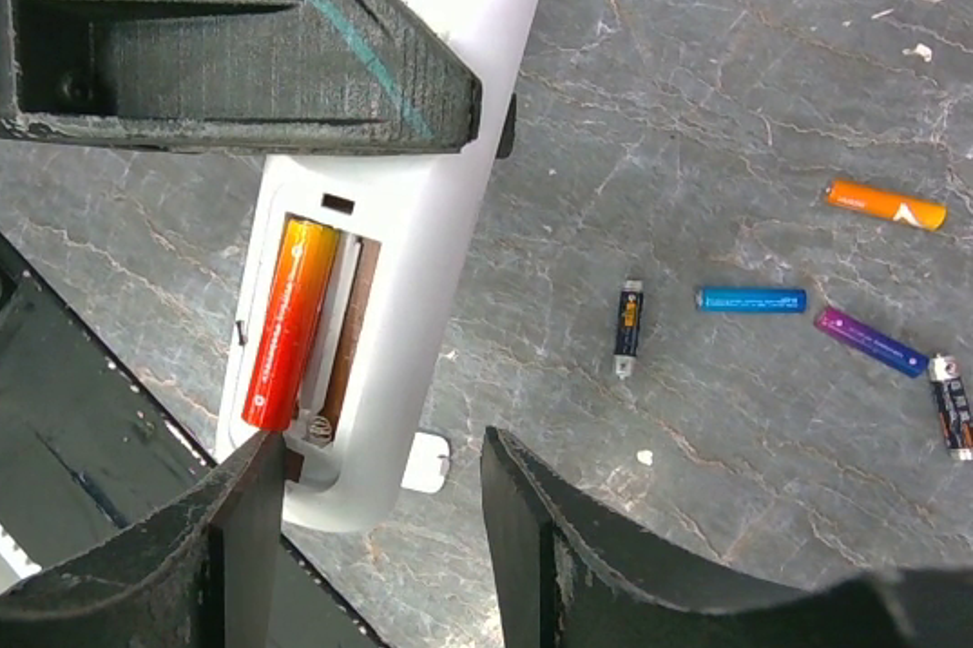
[request] Please say if the dark blue battery at (709, 299) is on the left or right of the tool.
1) left 2) right
[reply] 2
[request] Along the gripper's axis, how far is the dark blue battery at (709, 299) ahead of the jaws?
1) 8 centimeters 2) 13 centimeters
[reply] 2
